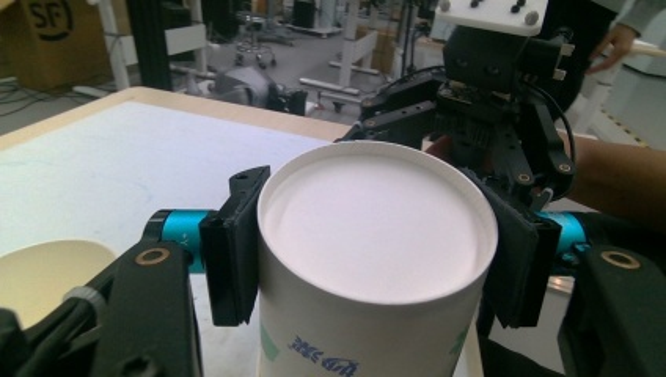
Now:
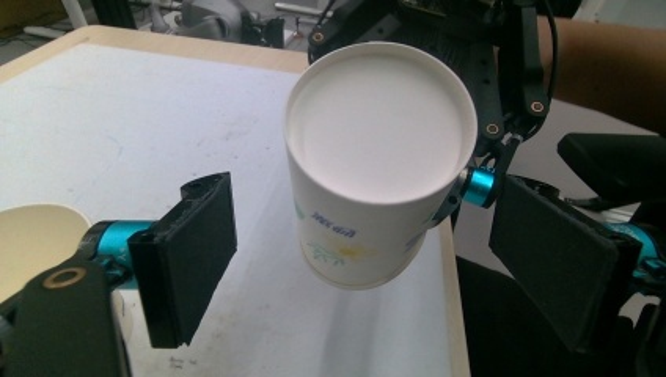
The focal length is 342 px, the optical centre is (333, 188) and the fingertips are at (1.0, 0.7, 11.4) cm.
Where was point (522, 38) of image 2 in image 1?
[539, 122]
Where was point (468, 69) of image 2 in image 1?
[496, 140]
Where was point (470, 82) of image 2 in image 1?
[498, 149]
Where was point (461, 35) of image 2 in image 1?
[485, 118]
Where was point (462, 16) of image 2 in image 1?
[485, 104]
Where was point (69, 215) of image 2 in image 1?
[98, 251]
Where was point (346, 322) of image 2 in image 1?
out of view
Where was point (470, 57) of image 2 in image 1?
[495, 132]
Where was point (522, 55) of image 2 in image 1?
[542, 132]
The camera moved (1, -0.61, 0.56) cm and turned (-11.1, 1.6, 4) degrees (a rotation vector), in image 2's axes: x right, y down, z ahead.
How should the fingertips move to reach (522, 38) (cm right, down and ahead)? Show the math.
In image 1: (539, 122)
Lens distortion: small
With the camera's turn undone = (539, 122) rotated by (11.1, -1.6, -4) degrees = (531, 36)
Parallax in x = 531 - 522 = 9 px, too small to triangulate
Depth by eye ~ 15.2 cm
Right of the camera = (x - centre x) * depth / focal length = (522 - 333) * 15.2 / 342 = 8.4 cm
Down from the camera = (y - centre y) * depth / focal length = (38 - 188) * 15.2 / 342 = -6.7 cm
From the fingertips = (right, down, depth) - fingertips = (8.4, -6.7, 15.2) - (1.0, 0.7, 11.4) = (7.4, -7.4, 3.8) cm
Is that point where the fingertips would close? no
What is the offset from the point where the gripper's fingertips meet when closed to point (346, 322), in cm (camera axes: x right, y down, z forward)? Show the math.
In image 1: out of view, so can't triangulate
Depth by eye ~ 22.4 cm
Right of the camera = (x - centre x) * depth / focal length = (346 - 333) * 22.4 / 342 = 0.9 cm
Down from the camera = (y - centre y) * depth / focal length = (322 - 188) * 22.4 / 342 = 8.8 cm
From the fingertips = (right, down, depth) - fingertips = (0.9, 8.8, 22.4) - (1.0, 0.7, 11.4) = (-0.1, 8.1, 11.0) cm
Is that point where the fingertips would close? no
